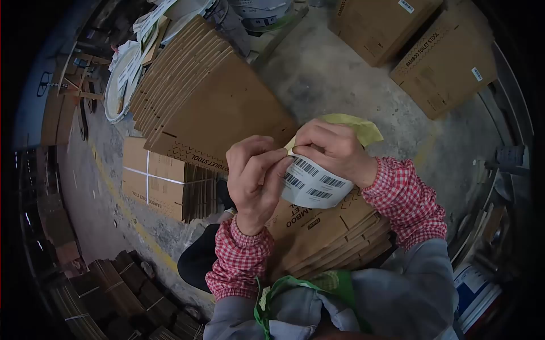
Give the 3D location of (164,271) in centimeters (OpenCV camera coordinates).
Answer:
(-89.9, 76.5, 101.1)

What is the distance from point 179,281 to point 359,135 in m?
1.451

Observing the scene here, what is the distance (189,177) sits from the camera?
645mm

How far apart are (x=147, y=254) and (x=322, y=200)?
1.493 m

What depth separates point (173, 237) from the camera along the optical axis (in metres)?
0.934

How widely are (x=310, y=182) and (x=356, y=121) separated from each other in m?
0.186

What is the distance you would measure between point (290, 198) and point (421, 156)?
79.1cm

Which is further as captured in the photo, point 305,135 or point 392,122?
point 392,122

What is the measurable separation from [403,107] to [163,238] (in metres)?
1.623

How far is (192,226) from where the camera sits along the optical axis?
2.926ft

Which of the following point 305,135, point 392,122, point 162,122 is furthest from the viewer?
point 392,122

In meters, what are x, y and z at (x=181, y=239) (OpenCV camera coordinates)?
(-0.606, 0.409, 0.923)

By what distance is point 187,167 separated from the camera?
2.014 feet

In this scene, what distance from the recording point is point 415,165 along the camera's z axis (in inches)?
25.60

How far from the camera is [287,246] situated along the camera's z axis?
38.4cm

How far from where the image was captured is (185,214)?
2.131 ft

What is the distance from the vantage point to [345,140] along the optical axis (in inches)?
7.34

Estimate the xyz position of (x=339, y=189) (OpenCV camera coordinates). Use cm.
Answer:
(10.0, 2.4, 27.0)

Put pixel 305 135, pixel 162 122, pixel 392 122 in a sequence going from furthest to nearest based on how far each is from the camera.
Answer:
1. pixel 392 122
2. pixel 162 122
3. pixel 305 135

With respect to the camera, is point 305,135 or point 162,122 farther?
point 162,122

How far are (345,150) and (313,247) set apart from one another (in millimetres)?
232

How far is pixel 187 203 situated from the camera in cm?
65.3
